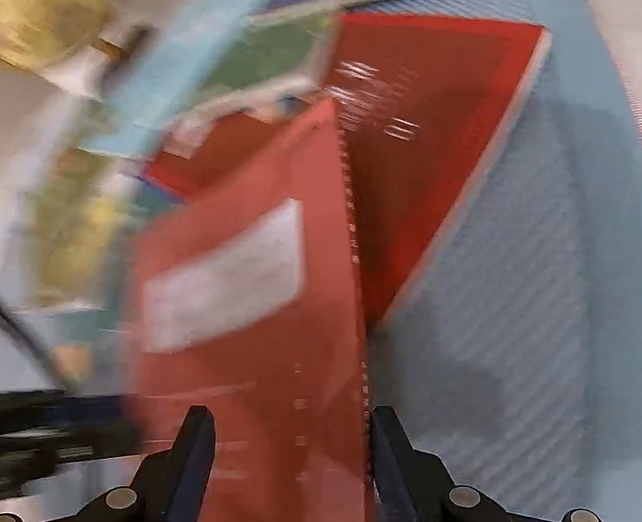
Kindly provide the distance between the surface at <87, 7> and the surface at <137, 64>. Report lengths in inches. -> Roughly 4.5 inches
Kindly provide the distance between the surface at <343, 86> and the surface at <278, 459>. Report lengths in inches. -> Roughly 7.4 inches
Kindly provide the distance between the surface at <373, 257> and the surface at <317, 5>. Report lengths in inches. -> Roughly 7.9 inches
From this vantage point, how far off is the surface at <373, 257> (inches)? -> Roughly 6.7 inches
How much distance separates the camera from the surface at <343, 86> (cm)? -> Roughly 21.7 centimetres
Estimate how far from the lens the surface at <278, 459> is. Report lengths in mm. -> Roughly 146 millimetres
